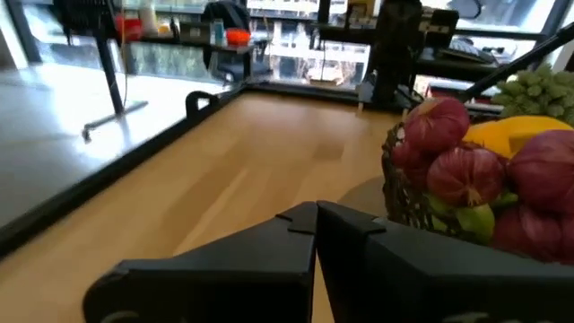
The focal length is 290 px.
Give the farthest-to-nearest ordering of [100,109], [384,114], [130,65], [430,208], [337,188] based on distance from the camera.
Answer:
[130,65]
[100,109]
[384,114]
[337,188]
[430,208]

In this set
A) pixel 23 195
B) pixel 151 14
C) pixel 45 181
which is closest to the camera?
pixel 23 195

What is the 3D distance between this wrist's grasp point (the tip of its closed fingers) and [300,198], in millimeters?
275

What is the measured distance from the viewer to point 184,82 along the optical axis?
12.513ft

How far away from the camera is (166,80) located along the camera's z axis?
12.531 ft

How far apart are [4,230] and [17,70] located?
557.6cm

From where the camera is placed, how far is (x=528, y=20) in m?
2.540

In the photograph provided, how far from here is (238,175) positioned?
1.395ft

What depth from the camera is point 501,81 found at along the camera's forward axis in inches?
22.01

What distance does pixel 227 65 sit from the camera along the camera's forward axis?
2.741m

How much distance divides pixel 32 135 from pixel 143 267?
3379 millimetres

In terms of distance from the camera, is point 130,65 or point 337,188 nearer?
point 337,188

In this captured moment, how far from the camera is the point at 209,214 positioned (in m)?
0.346

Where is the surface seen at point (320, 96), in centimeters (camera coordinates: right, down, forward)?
(8.2, -17.8, 76.2)

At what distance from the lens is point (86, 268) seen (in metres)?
0.269

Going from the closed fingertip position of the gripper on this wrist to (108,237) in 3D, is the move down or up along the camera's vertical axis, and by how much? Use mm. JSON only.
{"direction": "down", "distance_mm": 58}

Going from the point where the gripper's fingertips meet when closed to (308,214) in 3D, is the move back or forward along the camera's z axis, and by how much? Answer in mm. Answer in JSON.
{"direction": "back", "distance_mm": 20}

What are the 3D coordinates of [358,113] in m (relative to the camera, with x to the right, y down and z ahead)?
(0.162, -0.119, 0.683)

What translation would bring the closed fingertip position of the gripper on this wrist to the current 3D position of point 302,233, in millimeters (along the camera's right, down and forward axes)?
(-7, -2, -37)

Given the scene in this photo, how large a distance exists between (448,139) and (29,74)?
5.580m

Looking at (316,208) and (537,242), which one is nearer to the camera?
(316,208)

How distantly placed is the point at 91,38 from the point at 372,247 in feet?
9.427

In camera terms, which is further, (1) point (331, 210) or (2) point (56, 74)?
(2) point (56, 74)

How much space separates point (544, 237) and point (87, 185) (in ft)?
1.487

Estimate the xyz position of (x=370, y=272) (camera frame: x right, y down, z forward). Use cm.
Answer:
(1.6, 2.2, 5.8)

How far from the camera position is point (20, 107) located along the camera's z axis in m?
3.086

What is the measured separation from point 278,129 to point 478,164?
16.55 inches
